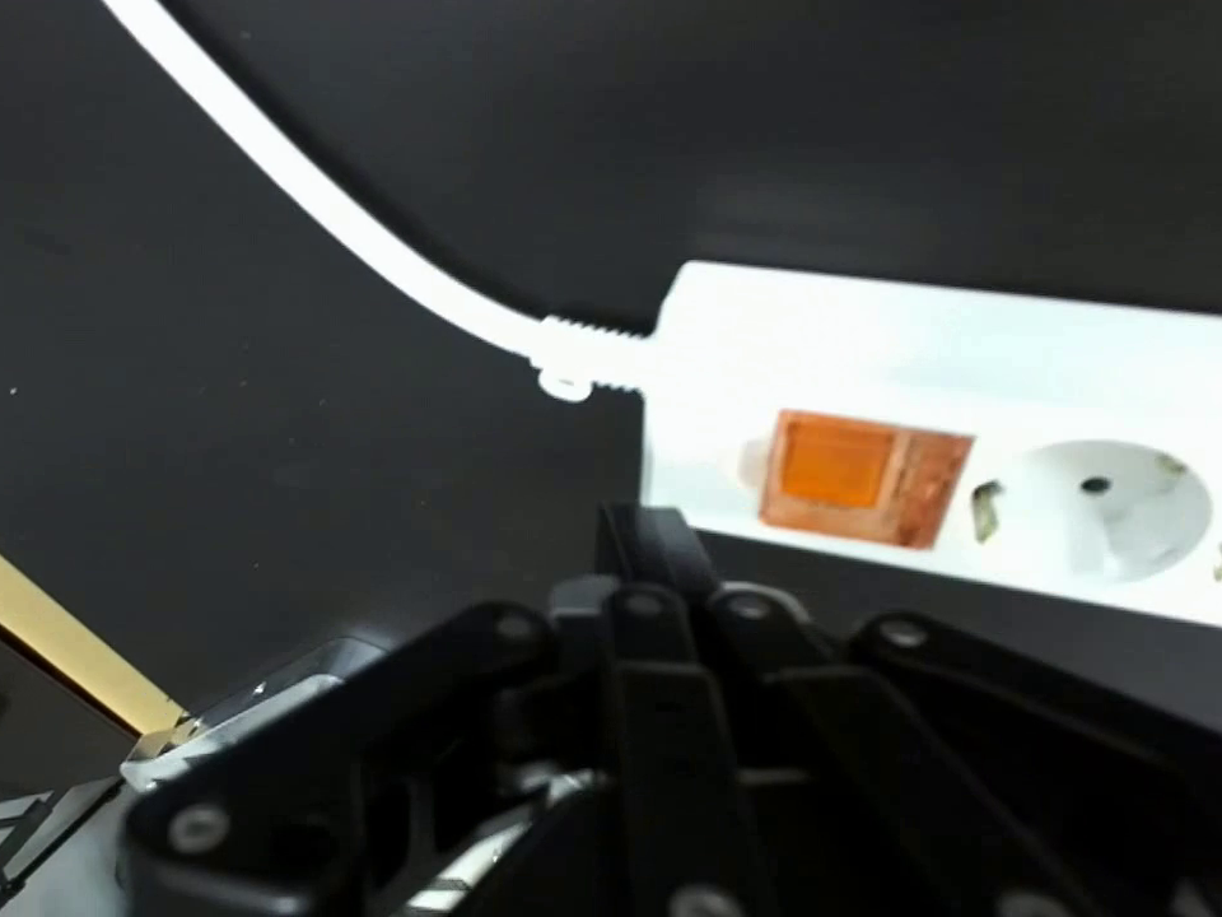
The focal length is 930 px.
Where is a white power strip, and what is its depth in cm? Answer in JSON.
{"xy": [1114, 399], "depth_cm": 16.9}
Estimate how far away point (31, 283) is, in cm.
29.3
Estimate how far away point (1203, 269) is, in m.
0.18
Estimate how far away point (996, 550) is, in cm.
20.1
